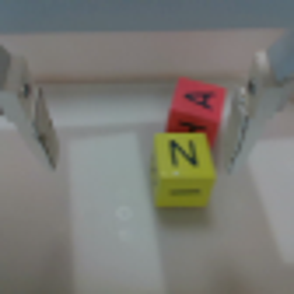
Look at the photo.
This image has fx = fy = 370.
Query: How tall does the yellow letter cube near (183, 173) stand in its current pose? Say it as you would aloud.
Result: Three centimetres.
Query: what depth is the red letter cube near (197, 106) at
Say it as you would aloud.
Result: Twenty-four centimetres.
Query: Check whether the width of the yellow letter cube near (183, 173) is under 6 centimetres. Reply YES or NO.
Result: YES.
